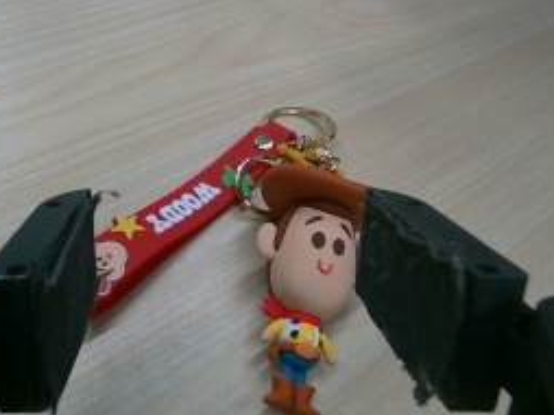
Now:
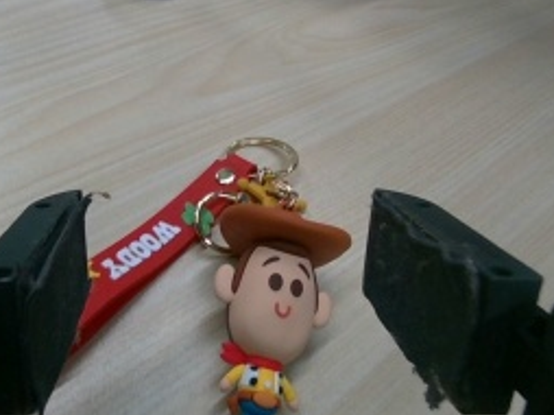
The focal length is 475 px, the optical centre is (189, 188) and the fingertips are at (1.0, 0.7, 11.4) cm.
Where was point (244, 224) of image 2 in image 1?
[287, 184]
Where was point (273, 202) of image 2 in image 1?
[313, 167]
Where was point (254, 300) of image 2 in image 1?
[296, 257]
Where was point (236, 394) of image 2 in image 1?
[277, 345]
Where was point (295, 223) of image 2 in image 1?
[339, 184]
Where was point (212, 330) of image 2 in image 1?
[252, 287]
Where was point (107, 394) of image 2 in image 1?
[150, 341]
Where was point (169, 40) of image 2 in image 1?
[206, 10]
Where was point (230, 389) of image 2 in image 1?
[271, 341]
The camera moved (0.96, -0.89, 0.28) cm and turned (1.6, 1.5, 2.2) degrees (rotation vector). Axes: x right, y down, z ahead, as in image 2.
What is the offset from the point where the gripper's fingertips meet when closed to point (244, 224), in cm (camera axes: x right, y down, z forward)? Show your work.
In image 1: (287, 184)
Lens distortion: small
Without the rotation = (287, 184) rotated by (-1.6, -1.5, -2.2) degrees = (274, 194)
Shift in x = 274 − 244 = 30 px
Pixels from centre = 274 − 189 = 85 px
Depth = (focal length × move right − pixels from centre × move ahead) / shift = (475 × 0.96 − 85 × 0.28) / 30 = (456 − 23.8) / 30 = 432.2 / 30 = 14.4 cm
Right of the camera = (x − centre x) × depth / focal length = (244 − 189) × 14.4 / 475 = 1.7 cm
Down from the camera = (y − centre y) × depth / focal length = (224 − 188) × 14.4 / 475 = 1.1 cm
From the fingertips = (right, down, depth) − fingertips = (1.7, 1.1, 14.4) − (1.0, 0.7, 11.4) = (0.7, 0.4, 3.0) cm
Is that point where the fingertips would close? no
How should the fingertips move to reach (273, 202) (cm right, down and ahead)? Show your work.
In image 1: (313, 167)
Lens distortion: small
Without the rotation = (313, 167) rotated by (-1.6, -1.5, -2.2) degrees = (299, 176)
Shift in x = 299 − 273 = 26 px
Pixels from centre = 299 − 189 = 110 px
Depth = (focal length × move right − pixels from centre × move ahead) / shift = (475 × 0.96 − 110 × 0.28) / 26 = (456 − 30.8) / 26 = 425.2 / 26 = 16.4 cm
Right of the camera = (x − centre x) × depth / focal length = (273 − 189) × 16.4 / 475 = 2.9 cm
Down from the camera = (y − centre y) × depth / focal length = (202 − 188) × 16.4 / 475 = 0.5 cm
From the fingertips = (right, down, depth) − fingertips = (2.9, 0.5, 16.4) − (1.0, 0.7, 11.4) = (1.9, -0.2, 5.0) cm
Is that point where the fingertips would close? no
